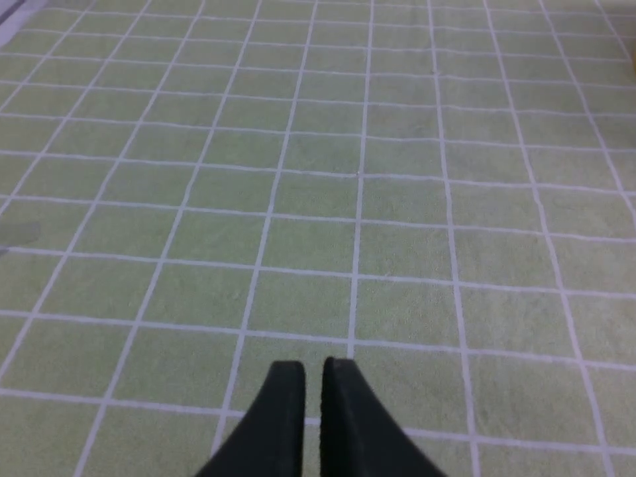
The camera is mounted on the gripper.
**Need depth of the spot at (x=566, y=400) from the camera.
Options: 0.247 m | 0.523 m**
0.247 m

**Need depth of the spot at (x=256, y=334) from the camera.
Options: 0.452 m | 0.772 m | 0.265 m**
0.265 m

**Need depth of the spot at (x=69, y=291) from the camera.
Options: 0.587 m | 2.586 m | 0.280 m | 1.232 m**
0.280 m

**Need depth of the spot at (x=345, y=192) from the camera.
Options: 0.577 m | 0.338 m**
0.338 m

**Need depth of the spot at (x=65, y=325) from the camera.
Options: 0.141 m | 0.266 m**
0.266 m

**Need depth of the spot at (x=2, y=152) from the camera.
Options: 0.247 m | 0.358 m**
0.358 m

